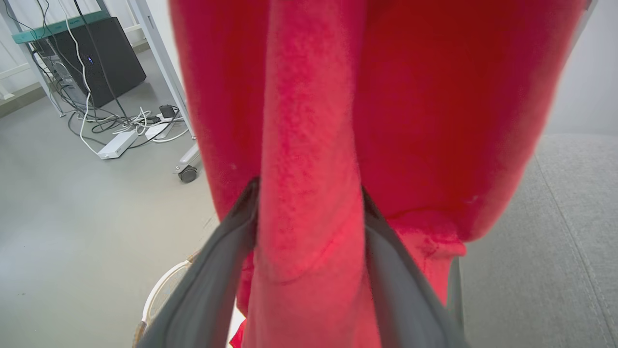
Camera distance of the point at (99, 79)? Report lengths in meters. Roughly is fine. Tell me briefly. Close to 1.5 m.
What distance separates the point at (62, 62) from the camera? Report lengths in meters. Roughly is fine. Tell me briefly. Around 1.3 m.
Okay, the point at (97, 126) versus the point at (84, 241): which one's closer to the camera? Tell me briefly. It looks like the point at (84, 241) is nearer.
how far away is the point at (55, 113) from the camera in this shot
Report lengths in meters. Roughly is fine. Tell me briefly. 1.6 m, roughly.
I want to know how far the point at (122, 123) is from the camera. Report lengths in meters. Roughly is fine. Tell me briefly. The point at (122, 123) sits about 1.3 m away.
